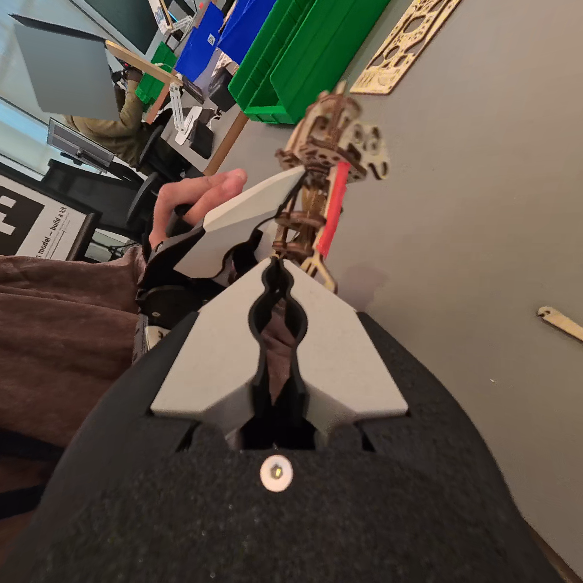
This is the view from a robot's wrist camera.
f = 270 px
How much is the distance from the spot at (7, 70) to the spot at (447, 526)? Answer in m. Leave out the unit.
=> 5.732
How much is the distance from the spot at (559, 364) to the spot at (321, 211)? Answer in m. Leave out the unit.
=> 0.174
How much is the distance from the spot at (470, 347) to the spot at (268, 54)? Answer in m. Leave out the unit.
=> 0.654
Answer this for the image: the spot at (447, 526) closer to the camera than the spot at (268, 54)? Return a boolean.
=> true
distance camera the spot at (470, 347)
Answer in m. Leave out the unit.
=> 0.205
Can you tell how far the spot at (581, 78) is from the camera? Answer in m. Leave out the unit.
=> 0.216
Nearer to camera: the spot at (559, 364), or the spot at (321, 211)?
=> spot at (321, 211)
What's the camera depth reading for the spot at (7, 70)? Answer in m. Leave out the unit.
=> 3.290
